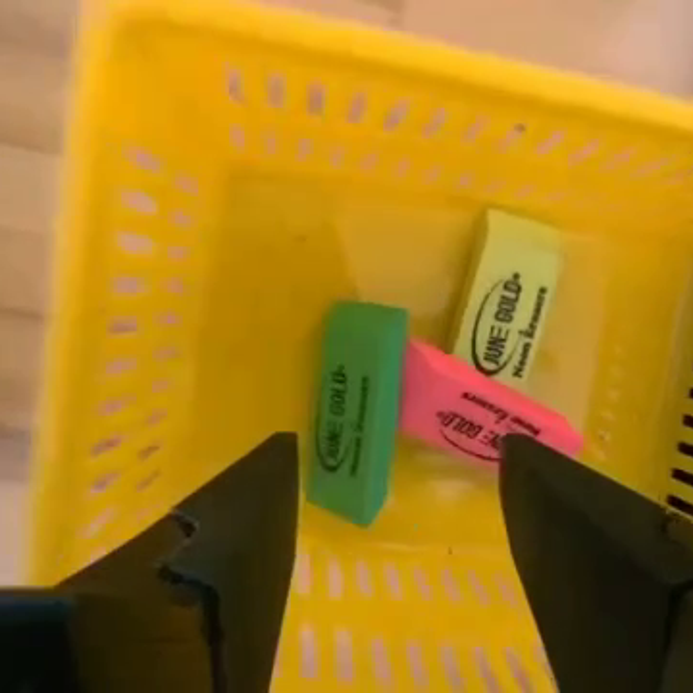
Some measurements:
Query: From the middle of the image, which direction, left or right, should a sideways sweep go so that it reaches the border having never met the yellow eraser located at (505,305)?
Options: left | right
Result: left
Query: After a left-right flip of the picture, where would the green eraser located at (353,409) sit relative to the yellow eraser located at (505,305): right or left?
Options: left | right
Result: right
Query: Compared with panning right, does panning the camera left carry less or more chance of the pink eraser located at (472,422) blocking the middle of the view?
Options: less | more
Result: less
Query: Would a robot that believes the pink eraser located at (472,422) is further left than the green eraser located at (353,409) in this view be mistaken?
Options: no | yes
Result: yes
